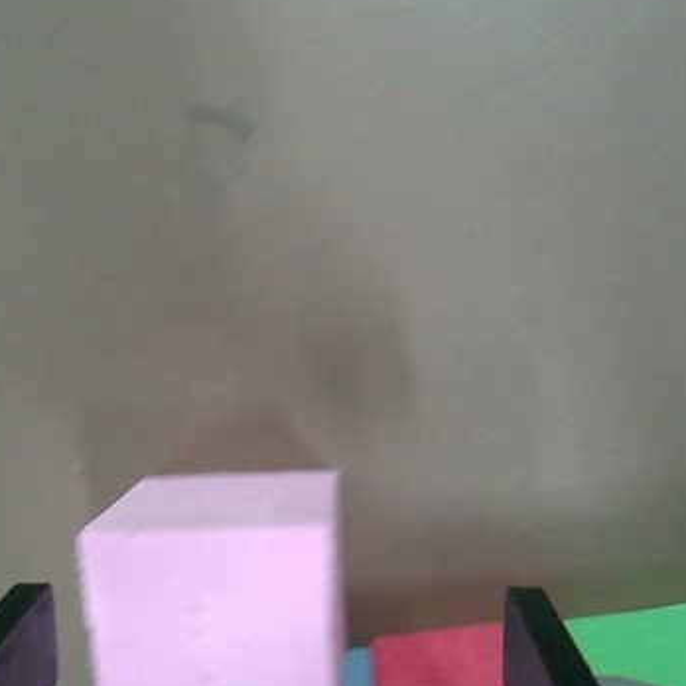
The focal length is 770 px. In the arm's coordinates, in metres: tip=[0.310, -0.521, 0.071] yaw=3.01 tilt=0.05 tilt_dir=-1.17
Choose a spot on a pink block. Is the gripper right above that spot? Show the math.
Pink block: pixel (209, 570)
Spot straight below the gripper: (287, 596)
Gap right in the picture ≈ -0.018 m
Gap up in the picture ≈ 0.007 m
Picture right, in the arm's axes = (cos(yaw), sin(yaw)) = (cos(3.01), sin(3.01)) = (-0.991, 0.131)
Picture up, in the arm's axes = (-sin(yaw), cos(yaw)) = (-0.131, -0.991)
Move = gap right × picture right + gap up × picture up = -0.018 × (-0.991, 0.131) + 0.007 × (-0.131, -0.991) = (0.017, -0.009) m
New position = tip + move = (0.310, -0.521) + (0.017, -0.009) = (0.327, -0.530) m
Distance to move = √(0.017² + (-0.009)²) = 0.019 m
Lined up (within 0.02 m)? 0.019 < 0.02, so yes
